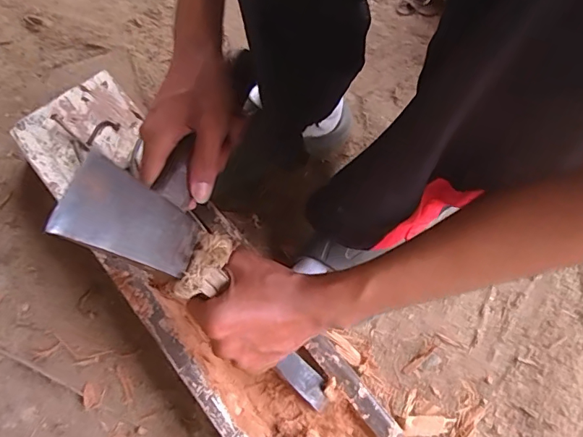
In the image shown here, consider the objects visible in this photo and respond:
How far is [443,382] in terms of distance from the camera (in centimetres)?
50.8

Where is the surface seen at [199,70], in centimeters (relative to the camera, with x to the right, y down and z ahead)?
(-7.6, -12.2, 38.0)

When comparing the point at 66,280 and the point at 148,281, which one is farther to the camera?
the point at 66,280

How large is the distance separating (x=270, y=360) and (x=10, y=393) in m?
0.316

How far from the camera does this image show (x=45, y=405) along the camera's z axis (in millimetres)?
498

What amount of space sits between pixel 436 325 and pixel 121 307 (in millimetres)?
364

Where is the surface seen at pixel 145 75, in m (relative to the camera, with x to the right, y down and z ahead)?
(-0.208, -0.203, 0.655)

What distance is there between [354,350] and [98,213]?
318 mm

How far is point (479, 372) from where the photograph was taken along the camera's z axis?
51.1cm

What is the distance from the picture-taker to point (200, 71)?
0.380 metres

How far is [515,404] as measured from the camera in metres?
0.495

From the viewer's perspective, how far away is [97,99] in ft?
1.862

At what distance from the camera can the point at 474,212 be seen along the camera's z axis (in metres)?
0.340

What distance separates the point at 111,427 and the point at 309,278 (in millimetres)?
281

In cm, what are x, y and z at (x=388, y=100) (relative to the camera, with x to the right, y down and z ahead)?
(13.5, -16.3, 64.0)

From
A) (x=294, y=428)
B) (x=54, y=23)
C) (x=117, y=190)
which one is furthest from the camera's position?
(x=54, y=23)

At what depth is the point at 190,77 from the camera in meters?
0.378

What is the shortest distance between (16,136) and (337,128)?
15.32 inches

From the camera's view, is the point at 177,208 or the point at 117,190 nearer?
the point at 117,190

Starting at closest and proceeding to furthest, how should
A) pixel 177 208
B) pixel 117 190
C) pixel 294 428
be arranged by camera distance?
pixel 117 190 → pixel 177 208 → pixel 294 428

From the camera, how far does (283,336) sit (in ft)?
1.277

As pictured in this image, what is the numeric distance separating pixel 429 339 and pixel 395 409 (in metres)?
0.085

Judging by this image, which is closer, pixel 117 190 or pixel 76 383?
pixel 117 190
